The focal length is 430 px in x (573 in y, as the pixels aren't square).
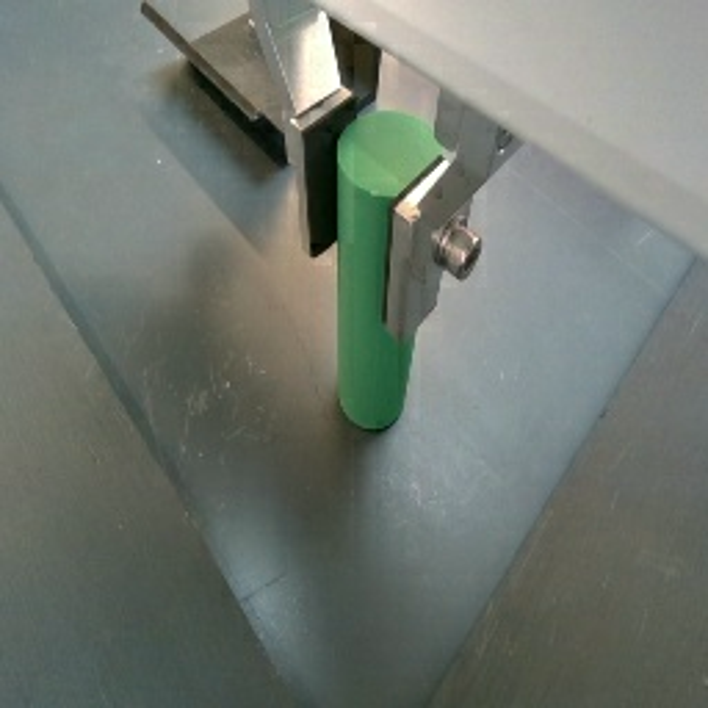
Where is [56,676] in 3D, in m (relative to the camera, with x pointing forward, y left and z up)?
(0.111, 0.075, -0.063)

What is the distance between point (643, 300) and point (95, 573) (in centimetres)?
27.9

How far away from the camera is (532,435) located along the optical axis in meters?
0.204

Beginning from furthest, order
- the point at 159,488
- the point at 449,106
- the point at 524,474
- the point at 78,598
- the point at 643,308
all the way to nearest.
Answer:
the point at 643,308
the point at 524,474
the point at 159,488
the point at 78,598
the point at 449,106

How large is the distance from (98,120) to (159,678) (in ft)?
0.886

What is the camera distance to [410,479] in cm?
19.2

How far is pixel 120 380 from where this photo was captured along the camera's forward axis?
0.205m

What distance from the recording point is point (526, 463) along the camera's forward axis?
0.198 m

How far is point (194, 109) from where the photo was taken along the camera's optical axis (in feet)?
0.964

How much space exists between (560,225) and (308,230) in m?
0.186

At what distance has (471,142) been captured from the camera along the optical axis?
0.334ft

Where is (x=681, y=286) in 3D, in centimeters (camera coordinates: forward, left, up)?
(23.6, -18.5, 2.8)

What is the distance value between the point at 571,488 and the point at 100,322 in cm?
23.0

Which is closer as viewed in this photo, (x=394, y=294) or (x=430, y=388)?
(x=394, y=294)

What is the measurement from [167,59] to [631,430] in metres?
0.344

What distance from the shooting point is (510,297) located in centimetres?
23.8

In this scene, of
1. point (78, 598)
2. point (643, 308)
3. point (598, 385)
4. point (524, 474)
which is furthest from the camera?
point (643, 308)

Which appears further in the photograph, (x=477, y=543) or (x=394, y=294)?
(x=477, y=543)

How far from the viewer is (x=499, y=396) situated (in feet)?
0.695

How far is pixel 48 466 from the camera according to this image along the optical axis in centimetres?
14.7

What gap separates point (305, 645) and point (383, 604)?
3.2cm

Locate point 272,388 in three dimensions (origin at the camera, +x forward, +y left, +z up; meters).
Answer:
(0.208, 0.035, -0.013)

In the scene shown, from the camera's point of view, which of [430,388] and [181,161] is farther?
[181,161]
